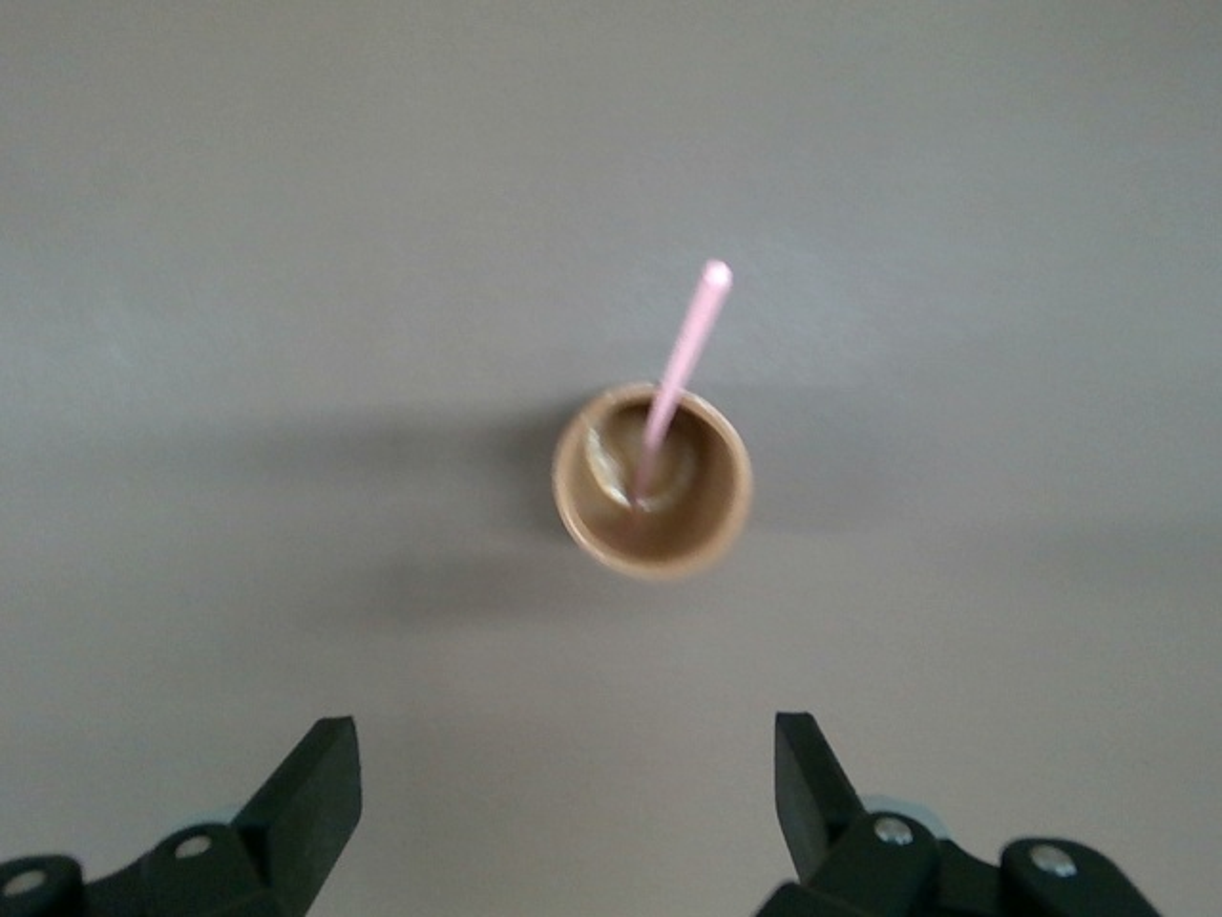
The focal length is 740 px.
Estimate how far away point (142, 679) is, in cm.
44.8
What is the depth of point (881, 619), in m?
0.45
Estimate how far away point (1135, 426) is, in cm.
43.0
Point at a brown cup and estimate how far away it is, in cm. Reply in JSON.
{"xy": [715, 505], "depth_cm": 35.3}
